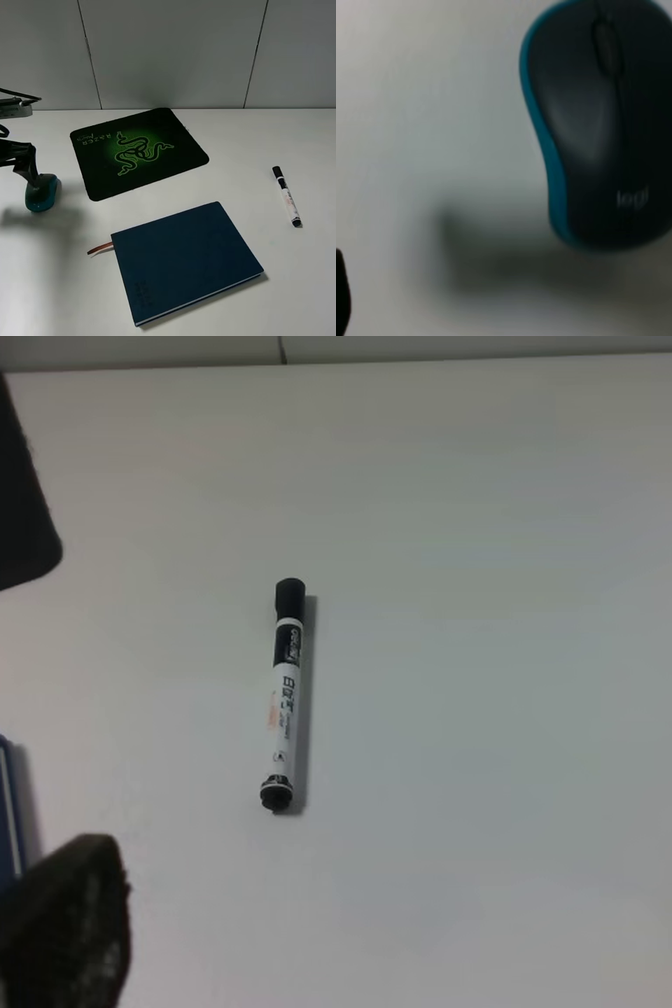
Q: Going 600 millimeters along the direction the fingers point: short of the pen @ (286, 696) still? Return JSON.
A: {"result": false}
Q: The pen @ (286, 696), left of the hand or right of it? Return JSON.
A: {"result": "left"}
